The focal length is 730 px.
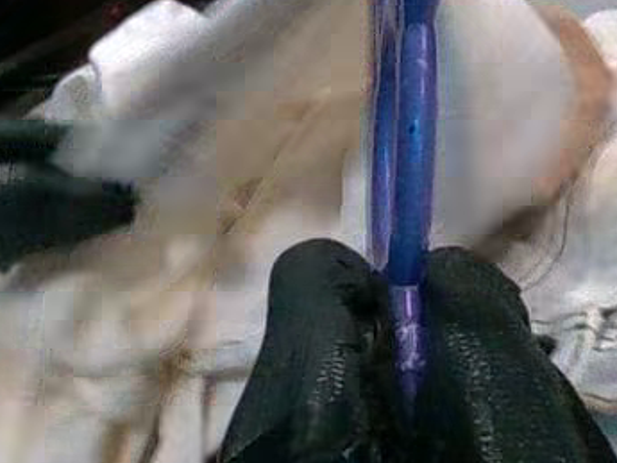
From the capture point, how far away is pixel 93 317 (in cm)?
23.2

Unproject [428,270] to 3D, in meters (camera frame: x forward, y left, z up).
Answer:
(0.087, -0.014, -0.005)

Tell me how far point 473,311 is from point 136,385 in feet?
0.606

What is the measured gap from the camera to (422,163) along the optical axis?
0.087 meters

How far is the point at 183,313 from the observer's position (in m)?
0.243

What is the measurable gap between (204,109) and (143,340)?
3.04 inches

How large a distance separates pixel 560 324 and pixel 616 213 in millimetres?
47

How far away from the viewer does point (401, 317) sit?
0.081 metres

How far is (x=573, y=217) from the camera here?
0.261 m

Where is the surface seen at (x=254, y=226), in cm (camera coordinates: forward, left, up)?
(25.0, 1.8, 0.2)

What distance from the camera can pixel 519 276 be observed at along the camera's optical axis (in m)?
0.258

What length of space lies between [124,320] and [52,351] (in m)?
0.023

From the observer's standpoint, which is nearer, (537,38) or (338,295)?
(338,295)

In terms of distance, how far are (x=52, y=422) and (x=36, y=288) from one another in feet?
0.142

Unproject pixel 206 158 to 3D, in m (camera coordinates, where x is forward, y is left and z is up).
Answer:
(0.228, 0.032, 0.023)

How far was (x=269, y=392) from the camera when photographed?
0.068 metres

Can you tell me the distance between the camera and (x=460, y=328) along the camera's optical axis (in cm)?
7.4

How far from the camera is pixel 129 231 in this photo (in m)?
0.234

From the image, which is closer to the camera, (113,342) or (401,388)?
(401,388)

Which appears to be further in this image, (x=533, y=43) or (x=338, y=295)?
(x=533, y=43)

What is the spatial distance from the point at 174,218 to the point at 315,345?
0.174 meters
